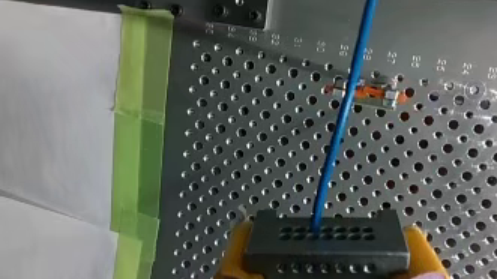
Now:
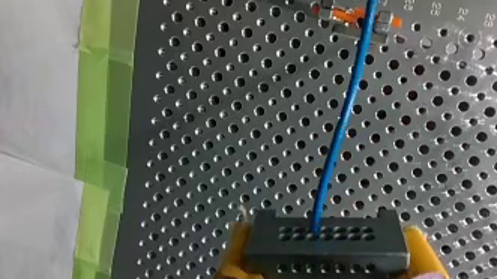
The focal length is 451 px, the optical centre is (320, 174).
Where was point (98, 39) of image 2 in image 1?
[131, 102]
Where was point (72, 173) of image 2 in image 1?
[108, 224]
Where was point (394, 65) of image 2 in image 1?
[404, 116]
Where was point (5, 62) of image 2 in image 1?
[46, 125]
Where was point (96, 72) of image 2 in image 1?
[131, 132]
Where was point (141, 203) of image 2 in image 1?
[172, 251]
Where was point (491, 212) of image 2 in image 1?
out of view
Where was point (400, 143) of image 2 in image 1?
[414, 188]
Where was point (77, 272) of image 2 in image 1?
out of view
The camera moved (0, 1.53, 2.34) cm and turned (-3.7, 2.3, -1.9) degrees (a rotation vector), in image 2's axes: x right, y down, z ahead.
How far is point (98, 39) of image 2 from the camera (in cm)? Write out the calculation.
In image 1: (131, 102)
Lens distortion: small
Corrected for the turn = (131, 102) rotated by (3.7, -2.3, 1.9) degrees = (110, 63)
Parallax in y = 63 - 39 = 24 px
Pixels from centre = 63 - 174 = -111 px
Depth = (focal length * move down - pixels from centre * move ahead) / parallax = (451 * 1.53 - (-111) * 2.34) / 24 = (690.03 - (-259.74)) / 24 = 949.77 / 24 = 39.6 cm
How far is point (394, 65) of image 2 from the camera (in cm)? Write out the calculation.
In image 1: (404, 116)
Lens distortion: small
Corrected for the turn = (404, 116) rotated by (3.7, -2.3, 1.9) degrees = (389, 89)
Parallax in y = 89 - 65 = 24 px
Pixels from centre = 89 - 174 = -85 px
Depth = (focal length * move down - pixels from centre * move ahead) / parallax = (451 * 1.53 - (-85) * 2.34) / 24 = (690.03 - (-198.9)) / 24 = 888.93 / 24 = 37.0 cm
